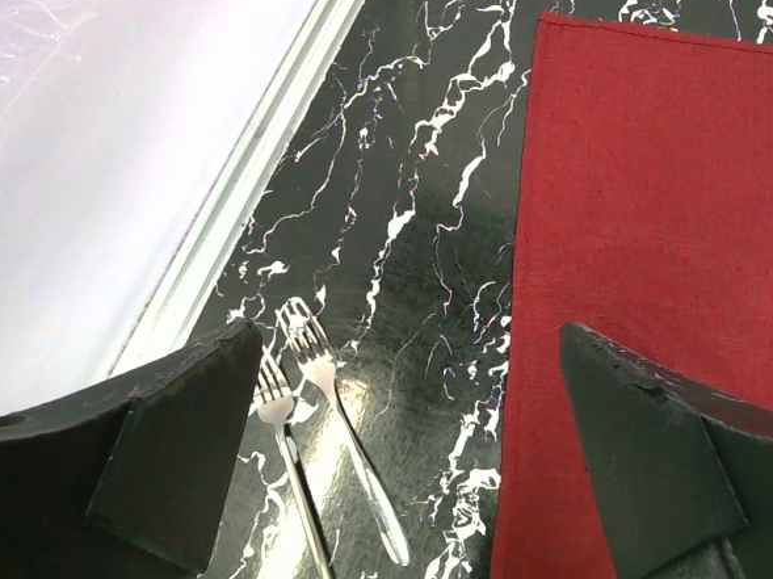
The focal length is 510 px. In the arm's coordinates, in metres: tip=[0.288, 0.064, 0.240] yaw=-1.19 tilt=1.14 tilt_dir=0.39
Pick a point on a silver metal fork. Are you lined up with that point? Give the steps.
Silver metal fork: pixel (310, 345)
Where the gripper would land if lowered straight down: (421, 382)
Offset right in the image ≈ -0.082 m
Offset up in the image ≈ 0.026 m
Image right, in the arm's axes = (cos(yaw), sin(yaw)) = (cos(-1.19), sin(-1.19)) = (0.372, -0.928)
Image up, in the arm's axes = (-sin(yaw), cos(yaw)) = (0.928, 0.372)
Move = offset right × image right + offset up × image up = -0.082 × (0.372, -0.928) + 0.026 × (0.928, 0.372) = (-0.006, 0.086) m
Target = tip + move = (0.288, 0.064) + (-0.006, 0.086) = (0.282, 0.150) m
Length of the move = √((-0.006)² + 0.086²) = 0.086 m
Lined up (within 0.02 m)? 0.086 ≥ 0.02, so no
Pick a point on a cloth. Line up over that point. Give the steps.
Cloth: pixel (677, 221)
Where the gripper would land if lowered straight down: (421, 382)
Offset right in the image ≈ 0.198 m
Offset up in the image ≈ 0.123 m
Image right, in the arm's axes = (cos(yaw), sin(yaw)) = (cos(-1.19), sin(-1.19)) = (0.372, -0.928)
Image up, in the arm's axes = (-sin(yaw), cos(yaw)) = (0.928, 0.372)
Move = offset right × image right + offset up × image up = 0.198 × (0.372, -0.928) + 0.123 × (0.928, 0.372) = (0.188, -0.138) m
Target = tip + move = (0.288, 0.064) + (0.188, -0.138) = (0.476, -0.074) m
Length of the move = √(0.188² + (-0.138)²) = 0.233 m
Lined up before the move (within 0.02 m)? 0.233 ≥ 0.02, so no
